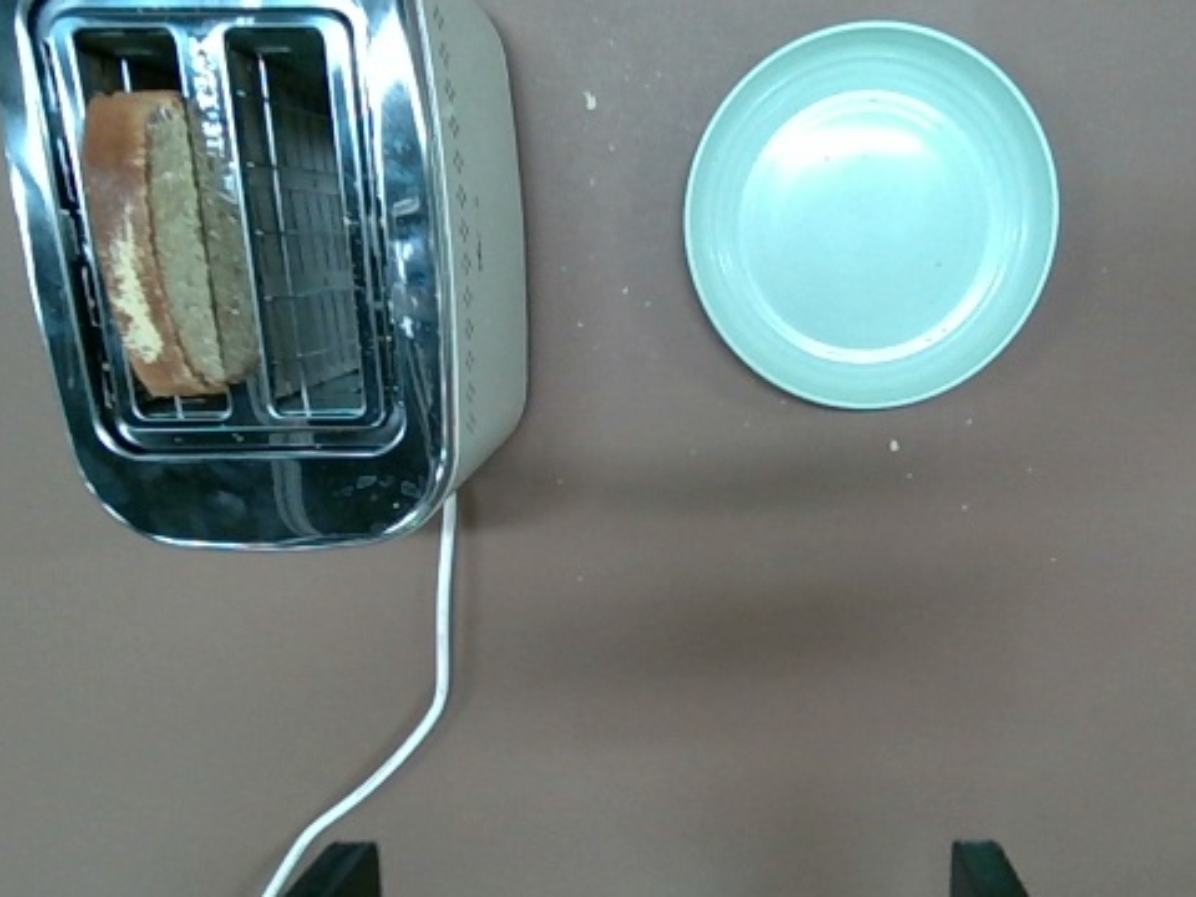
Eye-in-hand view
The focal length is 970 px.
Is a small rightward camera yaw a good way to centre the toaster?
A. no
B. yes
A. no
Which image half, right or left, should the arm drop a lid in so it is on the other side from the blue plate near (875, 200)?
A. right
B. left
B. left
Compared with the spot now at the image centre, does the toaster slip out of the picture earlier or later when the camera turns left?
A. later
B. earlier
A. later
